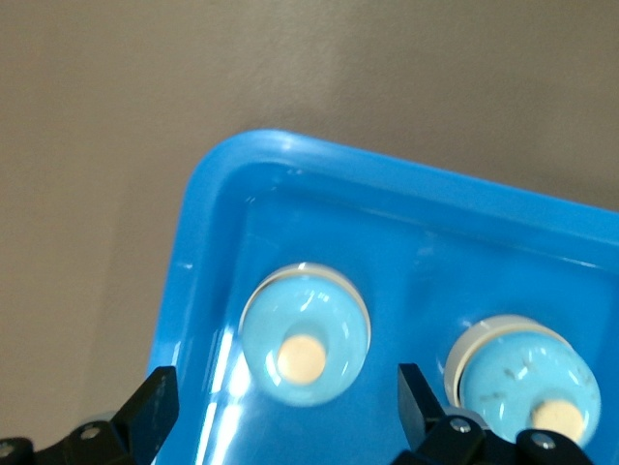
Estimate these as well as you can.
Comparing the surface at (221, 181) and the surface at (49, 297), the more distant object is the surface at (49, 297).
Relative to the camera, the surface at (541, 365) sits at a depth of 16.2 cm.
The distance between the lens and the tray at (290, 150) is 15.5 cm.
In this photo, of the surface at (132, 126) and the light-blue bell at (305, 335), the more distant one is the surface at (132, 126).
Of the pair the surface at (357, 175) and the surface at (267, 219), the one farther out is the surface at (267, 219).
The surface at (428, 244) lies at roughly 19.0 cm from the camera.
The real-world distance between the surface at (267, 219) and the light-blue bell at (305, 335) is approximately 6.5 cm.
